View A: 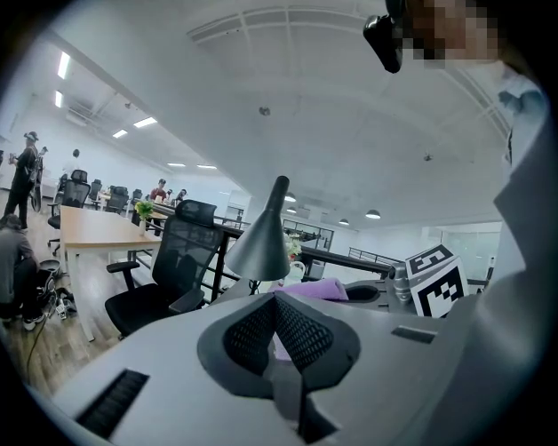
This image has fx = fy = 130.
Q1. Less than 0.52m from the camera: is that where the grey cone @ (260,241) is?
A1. Yes

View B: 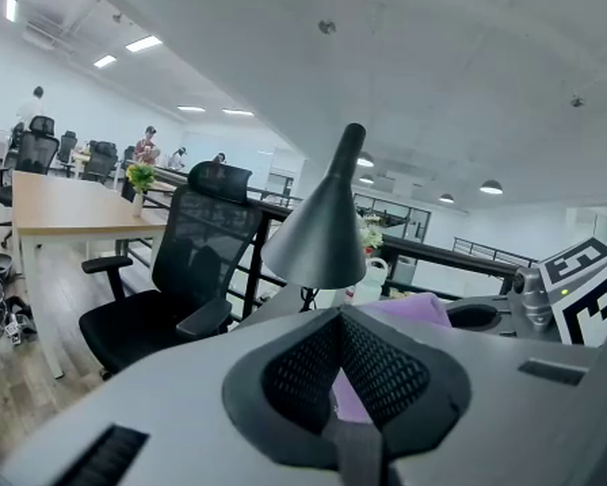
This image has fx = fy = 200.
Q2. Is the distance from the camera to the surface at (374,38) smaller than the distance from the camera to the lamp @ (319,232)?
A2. No

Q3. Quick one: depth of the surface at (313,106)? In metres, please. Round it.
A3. 3.4m

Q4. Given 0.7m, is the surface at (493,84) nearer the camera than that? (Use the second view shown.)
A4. No

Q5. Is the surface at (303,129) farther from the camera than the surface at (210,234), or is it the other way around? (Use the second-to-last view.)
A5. The surface at (303,129)

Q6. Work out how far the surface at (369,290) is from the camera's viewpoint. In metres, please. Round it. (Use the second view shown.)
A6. 0.6m

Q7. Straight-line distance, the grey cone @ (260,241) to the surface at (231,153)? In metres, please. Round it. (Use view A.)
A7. 3.4m

